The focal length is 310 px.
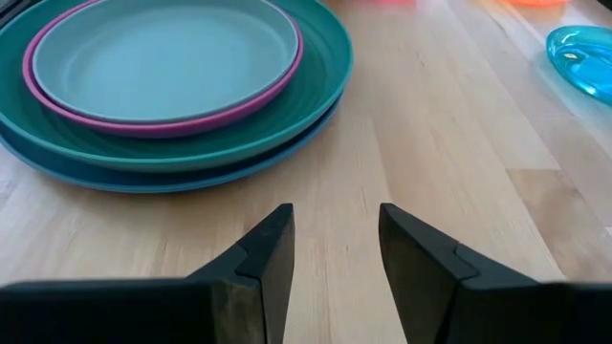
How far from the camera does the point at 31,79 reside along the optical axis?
19.2 cm

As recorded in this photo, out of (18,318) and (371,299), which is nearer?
(18,318)

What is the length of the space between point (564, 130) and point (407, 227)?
26.2 cm

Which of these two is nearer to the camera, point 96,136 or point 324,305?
point 324,305

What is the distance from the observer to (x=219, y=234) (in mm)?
178

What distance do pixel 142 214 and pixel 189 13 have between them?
19.0 centimetres

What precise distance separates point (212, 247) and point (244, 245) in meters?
0.11

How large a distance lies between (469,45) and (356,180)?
0.784ft

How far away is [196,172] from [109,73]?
0.12 meters

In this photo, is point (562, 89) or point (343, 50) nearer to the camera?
point (343, 50)

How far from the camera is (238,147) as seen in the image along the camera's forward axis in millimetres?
168

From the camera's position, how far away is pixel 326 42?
0.863ft

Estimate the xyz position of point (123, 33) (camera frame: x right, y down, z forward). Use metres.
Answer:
(-0.149, -0.113, 0.252)

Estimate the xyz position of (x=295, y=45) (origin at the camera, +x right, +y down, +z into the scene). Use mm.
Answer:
(-7, -97, 237)

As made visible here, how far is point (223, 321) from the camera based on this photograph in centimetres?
4.0

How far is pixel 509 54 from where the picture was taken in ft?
1.08

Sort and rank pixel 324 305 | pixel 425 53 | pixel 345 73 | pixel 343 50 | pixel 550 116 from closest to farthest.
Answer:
pixel 324 305 < pixel 345 73 < pixel 343 50 < pixel 550 116 < pixel 425 53

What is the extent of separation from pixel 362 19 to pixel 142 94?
25.6 centimetres

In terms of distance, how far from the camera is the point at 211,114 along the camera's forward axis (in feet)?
0.60

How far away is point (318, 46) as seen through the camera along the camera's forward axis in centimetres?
26.6

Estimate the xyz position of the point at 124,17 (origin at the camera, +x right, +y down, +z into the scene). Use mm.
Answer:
(-151, -129, 256)

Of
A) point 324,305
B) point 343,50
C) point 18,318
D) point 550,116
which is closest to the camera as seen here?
point 18,318

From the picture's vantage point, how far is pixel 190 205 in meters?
0.19
